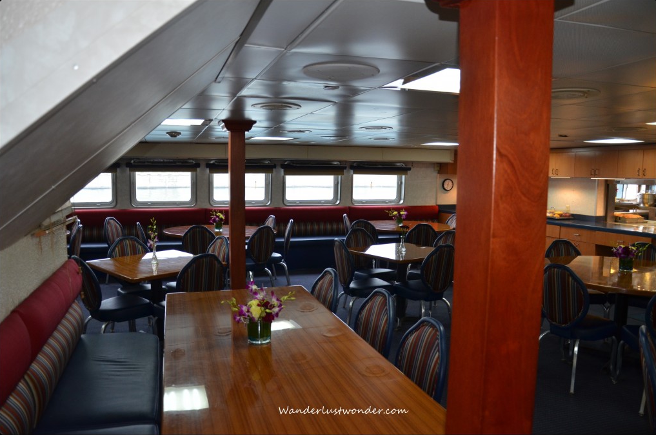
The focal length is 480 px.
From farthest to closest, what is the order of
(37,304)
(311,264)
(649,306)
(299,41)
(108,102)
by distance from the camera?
1. (311,264)
2. (649,306)
3. (37,304)
4. (299,41)
5. (108,102)

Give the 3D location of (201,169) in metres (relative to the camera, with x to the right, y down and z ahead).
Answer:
(-2.42, -0.92, 9.24)

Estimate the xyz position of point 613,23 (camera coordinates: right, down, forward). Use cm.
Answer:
(111, -75, 187)

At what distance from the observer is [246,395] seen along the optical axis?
2.05 metres

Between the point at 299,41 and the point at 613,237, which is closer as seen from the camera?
the point at 299,41

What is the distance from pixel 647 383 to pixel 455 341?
1.58 m

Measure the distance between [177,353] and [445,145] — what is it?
25.4ft

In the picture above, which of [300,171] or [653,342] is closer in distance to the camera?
[653,342]

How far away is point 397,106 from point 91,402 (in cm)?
309

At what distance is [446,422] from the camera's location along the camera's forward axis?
1509mm

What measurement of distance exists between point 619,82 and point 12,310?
3.80 meters

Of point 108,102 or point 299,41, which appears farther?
point 299,41

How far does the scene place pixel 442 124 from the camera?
215 inches

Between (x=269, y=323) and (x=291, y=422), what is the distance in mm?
835

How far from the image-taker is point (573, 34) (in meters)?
2.02

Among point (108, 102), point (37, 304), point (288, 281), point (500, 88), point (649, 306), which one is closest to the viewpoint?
point (500, 88)

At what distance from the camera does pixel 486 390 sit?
4.42 ft

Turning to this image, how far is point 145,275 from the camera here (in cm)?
440

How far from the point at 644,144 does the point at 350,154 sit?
498 cm

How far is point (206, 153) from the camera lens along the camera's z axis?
28.8 feet

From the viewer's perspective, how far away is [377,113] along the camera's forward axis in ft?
15.0

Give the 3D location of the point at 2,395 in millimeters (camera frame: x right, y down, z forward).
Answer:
(-1363, 746, 2019)

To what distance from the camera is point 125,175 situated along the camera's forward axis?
8760 millimetres
